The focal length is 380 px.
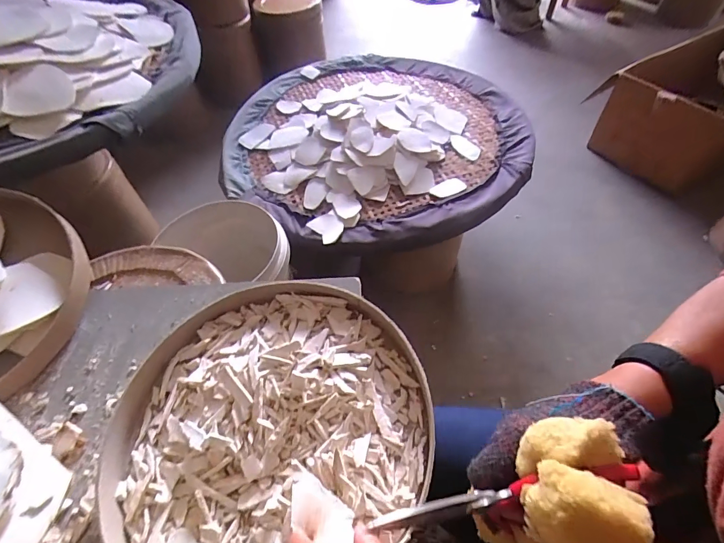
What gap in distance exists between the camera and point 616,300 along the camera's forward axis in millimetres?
1051

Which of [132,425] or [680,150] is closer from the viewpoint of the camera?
[132,425]

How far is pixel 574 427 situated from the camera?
244mm

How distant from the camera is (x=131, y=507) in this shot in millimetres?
343

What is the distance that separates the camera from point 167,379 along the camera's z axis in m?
0.412

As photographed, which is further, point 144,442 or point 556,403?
point 144,442

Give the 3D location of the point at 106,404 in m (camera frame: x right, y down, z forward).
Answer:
(-0.283, 0.147, 0.419)

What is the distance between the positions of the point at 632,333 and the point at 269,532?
101.6 centimetres

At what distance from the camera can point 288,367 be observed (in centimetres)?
39.3

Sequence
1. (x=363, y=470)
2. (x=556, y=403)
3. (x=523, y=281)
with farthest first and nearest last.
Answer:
1. (x=523, y=281)
2. (x=363, y=470)
3. (x=556, y=403)

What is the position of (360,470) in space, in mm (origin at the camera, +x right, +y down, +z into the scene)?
(-1, 178, 337)

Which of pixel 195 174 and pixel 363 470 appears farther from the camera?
pixel 195 174

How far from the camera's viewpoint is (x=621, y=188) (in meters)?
1.195

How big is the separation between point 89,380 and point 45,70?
671 mm

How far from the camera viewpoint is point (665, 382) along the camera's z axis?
278 mm

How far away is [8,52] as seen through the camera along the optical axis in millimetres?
751

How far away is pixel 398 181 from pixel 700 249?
91.0 cm

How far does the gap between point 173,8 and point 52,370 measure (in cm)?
103.9

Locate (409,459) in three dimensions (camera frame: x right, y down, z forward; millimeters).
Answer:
(45, 174, 351)

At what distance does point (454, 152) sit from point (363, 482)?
0.826 meters

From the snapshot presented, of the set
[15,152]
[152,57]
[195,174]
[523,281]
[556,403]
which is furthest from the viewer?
[195,174]

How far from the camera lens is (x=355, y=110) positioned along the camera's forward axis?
38.60 inches

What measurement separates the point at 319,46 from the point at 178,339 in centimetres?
158.4
